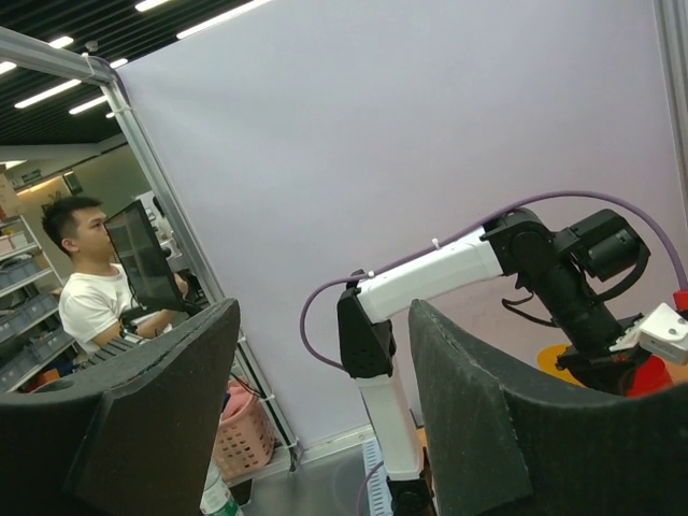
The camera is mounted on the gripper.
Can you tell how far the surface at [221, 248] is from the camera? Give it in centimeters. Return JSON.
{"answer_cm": 87.6}
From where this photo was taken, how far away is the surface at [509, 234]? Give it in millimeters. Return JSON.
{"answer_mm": 483}
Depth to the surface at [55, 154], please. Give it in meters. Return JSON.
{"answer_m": 4.641}
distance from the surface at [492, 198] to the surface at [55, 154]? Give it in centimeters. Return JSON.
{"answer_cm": 525.9}
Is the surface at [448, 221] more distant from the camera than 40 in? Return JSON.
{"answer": false}
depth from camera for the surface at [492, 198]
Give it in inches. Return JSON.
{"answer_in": 34.1}
